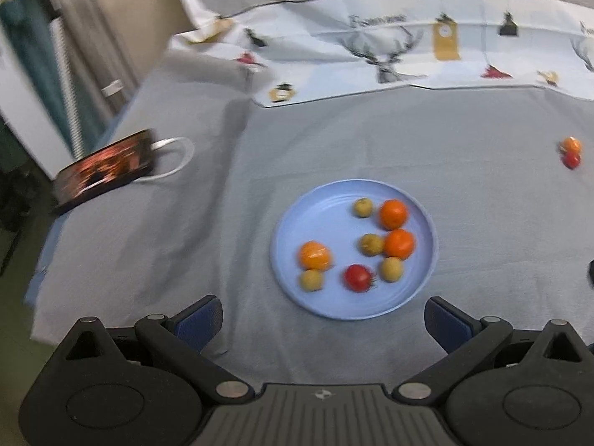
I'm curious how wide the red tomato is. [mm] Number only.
33
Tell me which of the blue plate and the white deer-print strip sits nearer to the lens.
blue plate
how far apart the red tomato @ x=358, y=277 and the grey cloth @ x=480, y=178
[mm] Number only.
247
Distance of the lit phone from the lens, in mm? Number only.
290
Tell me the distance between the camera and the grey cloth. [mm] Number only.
420
